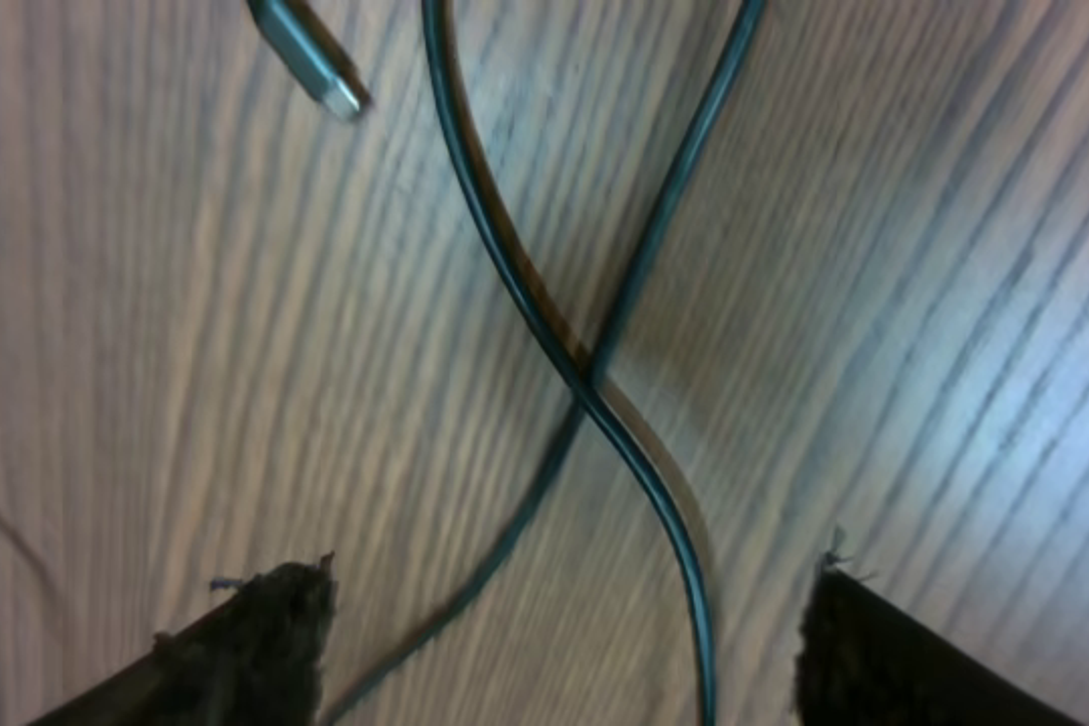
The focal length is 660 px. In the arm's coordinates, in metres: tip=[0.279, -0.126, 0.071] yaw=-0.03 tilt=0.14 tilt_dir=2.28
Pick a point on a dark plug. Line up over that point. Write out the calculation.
Dark plug: at (339, 79)
Spot straight below the gripper: (601, 399)
Offset right in the image: about -0.063 m
Offset up in the image: about 0.076 m
Image right, in the arm's axes = (cos(yaw), sin(yaw)) = (cos(-0.03), sin(-0.03)) = (1.000, -0.030)
Image up, in the arm's axes = (-sin(yaw), cos(yaw)) = (0.030, 1.000)
Move = offset right * image right + offset up * image up = -0.063 * (1.000, -0.030) + 0.076 * (0.030, 1.000) = (-0.061, 0.078) m
Target = tip + move = (0.279, -0.126) + (-0.061, 0.078) = (0.218, -0.048) m
Length of the move = sqrt((-0.061)^2 + 0.078^2) = 0.099 m
Lined up before the move (within 0.02 m)? 0.099 >= 0.02, so no
